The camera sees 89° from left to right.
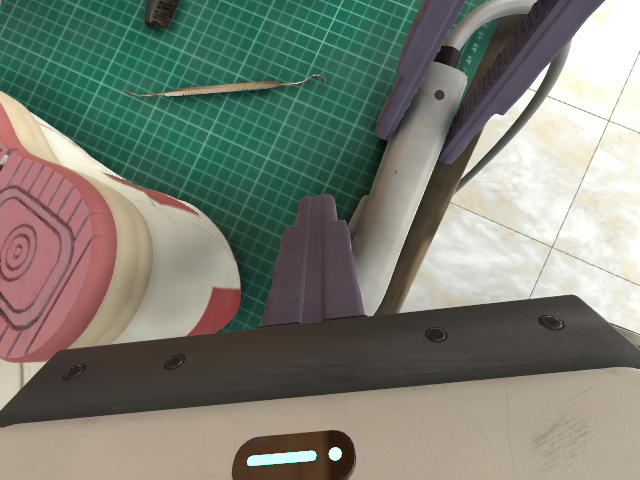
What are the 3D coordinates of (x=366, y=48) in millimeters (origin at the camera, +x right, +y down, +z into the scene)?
(35, -146, 250)

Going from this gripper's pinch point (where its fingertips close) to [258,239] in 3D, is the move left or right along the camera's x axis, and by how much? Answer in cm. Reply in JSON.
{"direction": "left", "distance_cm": 4.5}

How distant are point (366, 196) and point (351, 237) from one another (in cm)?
2.9

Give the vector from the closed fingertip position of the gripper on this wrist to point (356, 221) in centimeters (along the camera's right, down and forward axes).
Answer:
(2.5, 0.5, 0.8)

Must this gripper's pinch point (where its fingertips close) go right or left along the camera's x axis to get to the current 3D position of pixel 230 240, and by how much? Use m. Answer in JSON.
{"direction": "left", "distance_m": 0.067}

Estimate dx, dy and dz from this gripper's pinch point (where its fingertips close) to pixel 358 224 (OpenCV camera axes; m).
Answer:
(0.026, 0.007, 0.008)

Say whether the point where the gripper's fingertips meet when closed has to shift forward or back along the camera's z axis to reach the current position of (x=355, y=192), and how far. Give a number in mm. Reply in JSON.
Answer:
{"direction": "forward", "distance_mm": 36}

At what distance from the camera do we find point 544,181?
936 millimetres

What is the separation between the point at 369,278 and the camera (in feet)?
0.672

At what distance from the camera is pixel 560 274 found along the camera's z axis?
3.010 ft

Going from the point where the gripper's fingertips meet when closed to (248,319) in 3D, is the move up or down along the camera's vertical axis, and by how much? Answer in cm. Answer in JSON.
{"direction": "down", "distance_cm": 7.6}

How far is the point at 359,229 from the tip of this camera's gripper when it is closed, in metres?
0.029

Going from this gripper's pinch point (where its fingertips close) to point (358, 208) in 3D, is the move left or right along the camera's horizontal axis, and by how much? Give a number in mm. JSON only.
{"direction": "right", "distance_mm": 26}

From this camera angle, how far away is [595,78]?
0.945m

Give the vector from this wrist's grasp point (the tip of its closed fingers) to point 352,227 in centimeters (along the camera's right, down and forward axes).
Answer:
(2.2, 0.9, 0.8)

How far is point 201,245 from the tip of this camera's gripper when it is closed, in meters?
0.073

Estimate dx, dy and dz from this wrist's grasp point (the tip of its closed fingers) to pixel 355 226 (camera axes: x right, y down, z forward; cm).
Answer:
(2.4, 0.8, 0.8)

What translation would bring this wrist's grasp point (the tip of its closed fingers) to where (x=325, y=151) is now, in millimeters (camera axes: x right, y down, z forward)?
(5, -50, 39)
